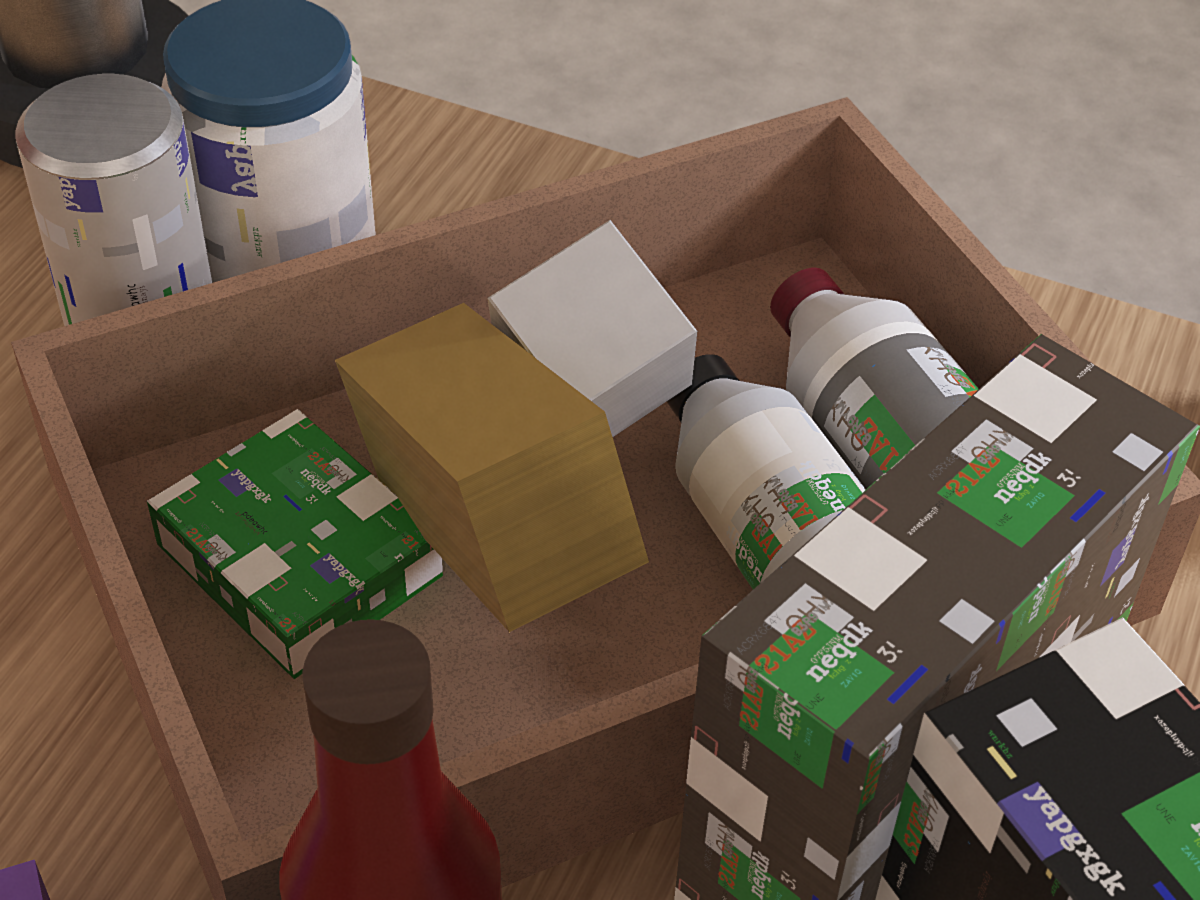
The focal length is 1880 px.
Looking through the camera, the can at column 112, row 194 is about 0.744 m away.
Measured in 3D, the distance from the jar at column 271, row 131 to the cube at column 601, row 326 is 0.177 m.
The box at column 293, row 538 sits 0.728 m from the camera.
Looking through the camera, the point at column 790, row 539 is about 0.703 m away.
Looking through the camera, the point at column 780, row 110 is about 2.001 m away.
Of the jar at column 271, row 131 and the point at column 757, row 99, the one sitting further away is the point at column 757, row 99.
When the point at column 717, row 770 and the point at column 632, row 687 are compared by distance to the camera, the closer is the point at column 717, row 770.
